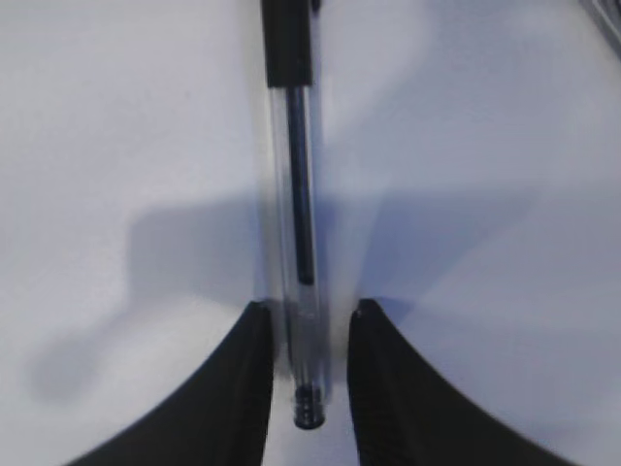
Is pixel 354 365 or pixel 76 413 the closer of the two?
pixel 354 365

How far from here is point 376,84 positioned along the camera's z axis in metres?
0.109

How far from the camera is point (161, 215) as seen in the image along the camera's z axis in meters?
0.117

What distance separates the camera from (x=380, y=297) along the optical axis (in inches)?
4.68

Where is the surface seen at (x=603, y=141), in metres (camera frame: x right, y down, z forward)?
(0.067, -0.017, 0.110)

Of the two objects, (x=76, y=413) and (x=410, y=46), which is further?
(x=76, y=413)

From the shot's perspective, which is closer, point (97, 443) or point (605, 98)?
point (605, 98)

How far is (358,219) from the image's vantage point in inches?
4.54

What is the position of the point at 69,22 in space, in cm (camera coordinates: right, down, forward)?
(-5.5, -4.3, 10.9)

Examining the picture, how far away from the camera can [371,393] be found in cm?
8.9

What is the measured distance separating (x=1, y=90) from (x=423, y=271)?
0.109m

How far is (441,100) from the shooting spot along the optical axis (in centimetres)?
10.9

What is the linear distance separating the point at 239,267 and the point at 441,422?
0.210 feet

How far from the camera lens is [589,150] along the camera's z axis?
11.1cm

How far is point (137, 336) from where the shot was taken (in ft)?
0.404

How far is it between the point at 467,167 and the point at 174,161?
69 mm

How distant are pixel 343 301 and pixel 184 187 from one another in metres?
0.048
